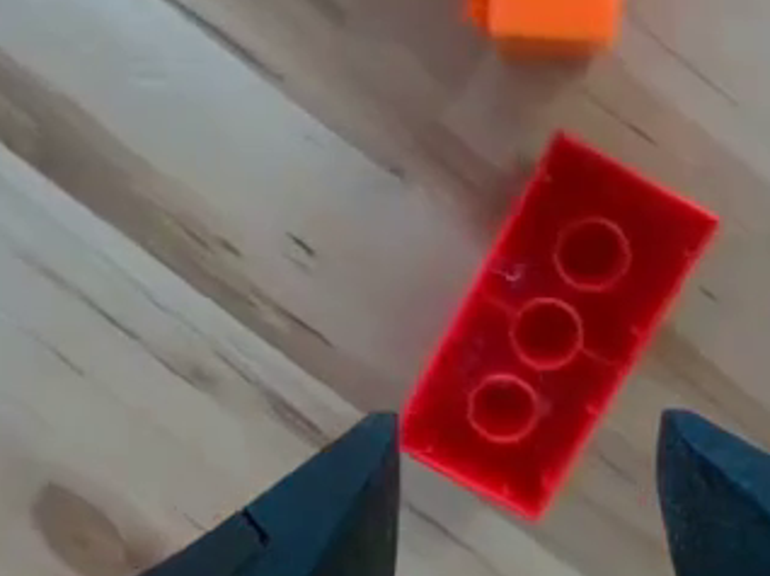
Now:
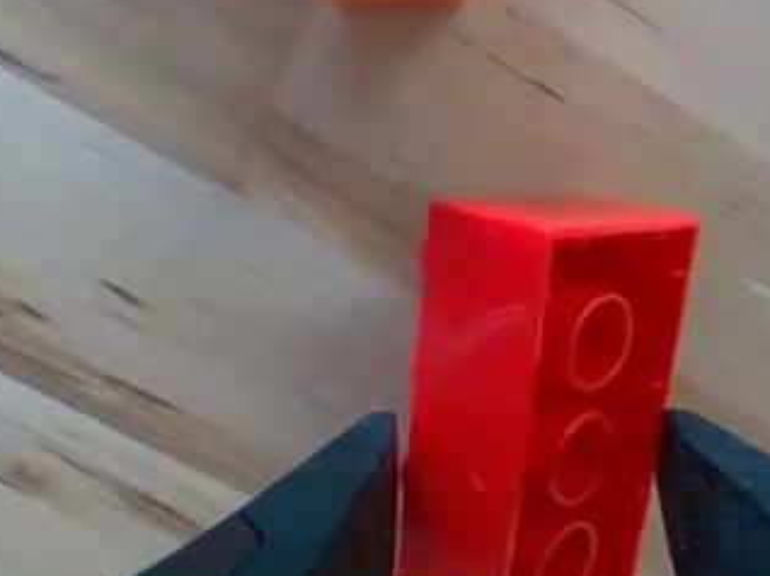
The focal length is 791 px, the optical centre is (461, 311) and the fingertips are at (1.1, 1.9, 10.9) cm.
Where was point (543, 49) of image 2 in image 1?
[644, 106]
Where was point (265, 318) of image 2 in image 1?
[403, 276]
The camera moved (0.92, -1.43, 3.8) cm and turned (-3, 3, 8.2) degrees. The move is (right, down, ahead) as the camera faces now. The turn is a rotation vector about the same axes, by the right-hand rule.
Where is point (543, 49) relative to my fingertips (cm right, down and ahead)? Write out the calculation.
Same point in image 1: (644, 106)
Lens distortion: small
Corrected for the turn = (644, 106) rotated by (3, -3, -8.2) degrees = (569, 42)
Parallax in x = 569 - 543 = 26 px
Pixels from centre = 569 - 461 = 108 px
Depth = (focal length * move right - pixels from centre * move ahead) / parallax = (791 * 0.92 - 108 * 3.8) / 26 = (727.72 - 410.4) / 26 = 317.32 / 26 = 12.2 cm
Right of the camera = (x - centre x) * depth / focal length = (543 - 461) * 12.2 / 791 = 1.3 cm
Down from the camera = (y - centre y) * depth / focal length = (49 - 311) * 12.2 / 791 = -4.0 cm
Offset = (right, down, depth) - fingertips = (1.3, -4.0, 12.2) - (1.1, 1.9, 10.9) = (0.2, -5.9, 1.3) cm
Between the fingers? no
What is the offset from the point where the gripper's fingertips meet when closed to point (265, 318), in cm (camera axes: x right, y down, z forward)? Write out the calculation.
Same point in image 1: (403, 276)
Lens distortion: small
Corrected for the turn = (403, 276) rotated by (3, -3, -8.2) degrees = (354, 246)
Parallax in x = 354 - 265 = 89 px
Pixels from centre = 354 - 461 = -107 px
Depth = (focal length * move right - pixels from centre * move ahead) / parallax = (791 * 0.92 - (-107) * 3.8) / 89 = (727.72 - (-406.6)) / 89 = 1134.32 / 89 = 12.7 cm
Right of the camera = (x - centre x) * depth / focal length = (265 - 461) * 12.7 / 791 = -3.1 cm
Down from the camera = (y - centre y) * depth / focal length = (318 - 311) * 12.7 / 791 = 0.1 cm
Offset = (right, down, depth) - fingertips = (-3.1, 0.1, 12.7) - (1.1, 1.9, 10.9) = (-4.2, -1.8, 1.8) cm
Between the fingers? no
